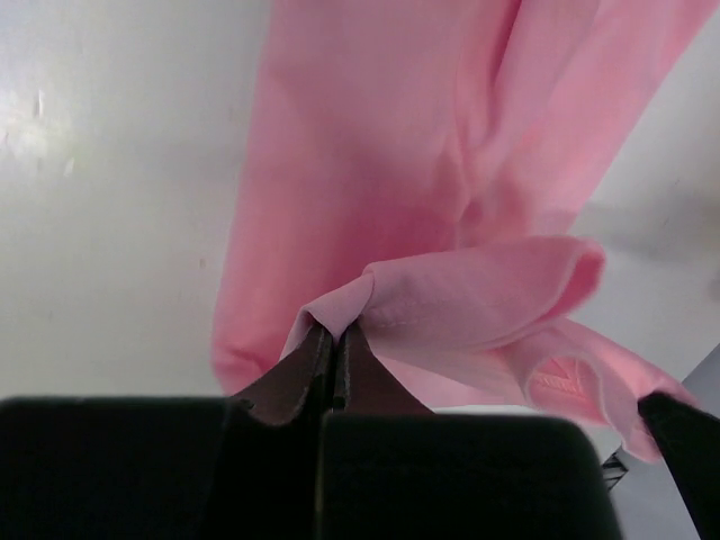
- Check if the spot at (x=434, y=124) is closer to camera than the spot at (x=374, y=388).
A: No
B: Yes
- A
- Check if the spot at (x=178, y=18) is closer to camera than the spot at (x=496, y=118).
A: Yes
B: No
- A
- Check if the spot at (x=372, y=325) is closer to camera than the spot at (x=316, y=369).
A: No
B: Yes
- A
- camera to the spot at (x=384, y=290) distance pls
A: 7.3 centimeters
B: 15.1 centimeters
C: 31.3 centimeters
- B
